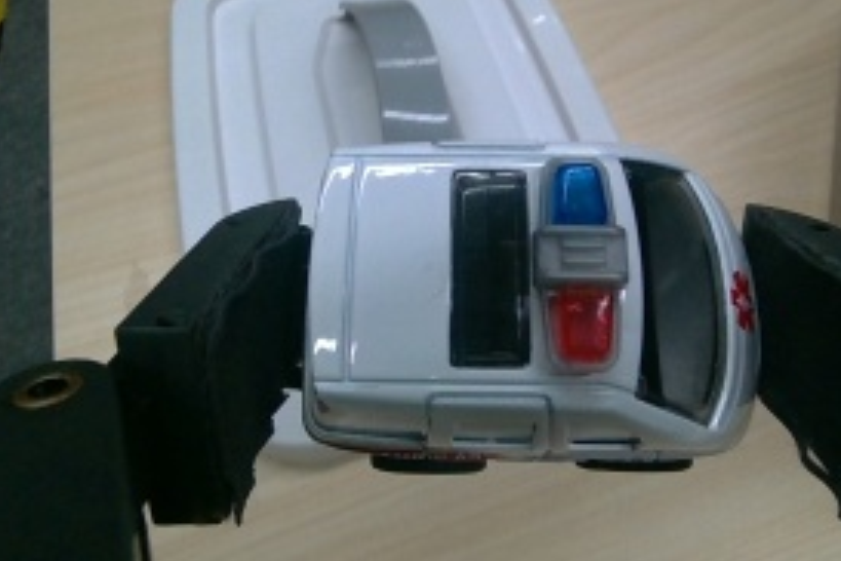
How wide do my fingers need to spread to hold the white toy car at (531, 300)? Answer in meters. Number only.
0.038
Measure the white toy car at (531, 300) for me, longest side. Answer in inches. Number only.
2.1
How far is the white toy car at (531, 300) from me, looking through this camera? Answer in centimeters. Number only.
7.9
